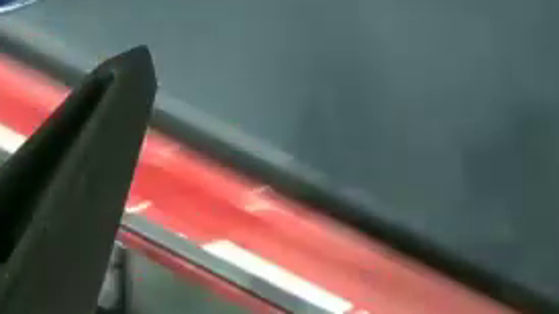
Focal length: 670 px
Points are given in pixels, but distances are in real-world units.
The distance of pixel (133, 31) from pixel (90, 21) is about 0.015 m.
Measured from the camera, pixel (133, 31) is 0.226 m away.
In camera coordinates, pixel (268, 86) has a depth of 0.219 m.
